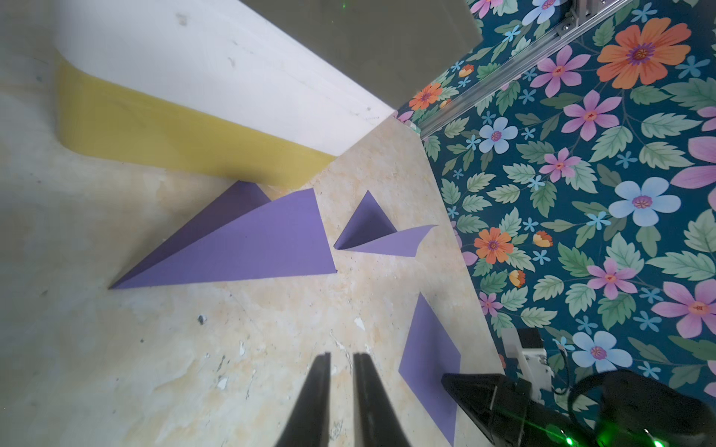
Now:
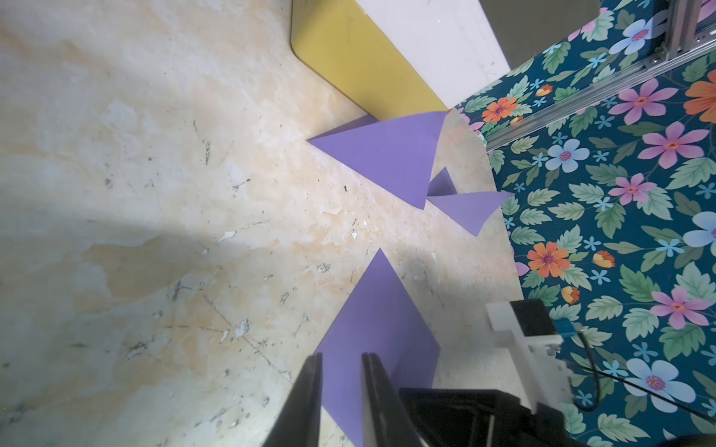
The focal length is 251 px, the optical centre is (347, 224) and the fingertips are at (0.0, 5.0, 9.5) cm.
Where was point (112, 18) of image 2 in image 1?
out of view
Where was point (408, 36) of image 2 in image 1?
[233, 104]
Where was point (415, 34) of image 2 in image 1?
[240, 100]
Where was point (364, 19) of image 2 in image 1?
[151, 101]
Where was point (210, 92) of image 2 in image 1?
out of view
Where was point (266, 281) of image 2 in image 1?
out of view
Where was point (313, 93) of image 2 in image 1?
[124, 198]
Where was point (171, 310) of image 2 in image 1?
out of view
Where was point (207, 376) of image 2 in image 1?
out of view
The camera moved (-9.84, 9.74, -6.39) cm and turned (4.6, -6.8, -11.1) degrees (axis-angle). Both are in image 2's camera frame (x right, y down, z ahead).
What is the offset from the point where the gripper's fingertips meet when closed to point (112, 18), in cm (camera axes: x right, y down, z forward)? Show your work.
Match in image 1: out of view, so can't triangulate
Depth: about 15.2 cm
Right of the camera: about -14.3 cm
Down from the camera: about -11.8 cm
Offset = (right, down, depth) - fingertips = (-14.3, -11.8, 15.2) - (0.0, 5.0, 9.5) = (-14.3, -16.8, 5.7) cm
Between the fingers? no
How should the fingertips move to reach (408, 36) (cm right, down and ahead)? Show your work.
Match in image 1: (233, 104)
Lens distortion: small
Corrected for the turn = (233, 104) rotated by (-4.6, 6.8, 11.1) degrees = (291, 117)
Shift in x = 291 - 408 = -117 px
Pixels from centre = 291 - 347 = -56 px
Depth = (focal length * move right - pixels from centre * move ahead) / shift = (251 * (-9.84) - (-56) * (-6.39)) / (-117) = (-2469.84 - 357.84) / (-117) = -2827.68 / (-117) = 24.2 cm
Right of the camera: about 6.0 cm
Down from the camera: about -17.1 cm
Offset = (right, down, depth) - fingertips = (6.0, -17.1, 24.2) - (0.0, 5.0, 9.5) = (6.0, -22.1, 14.7) cm
Between the fingers? no
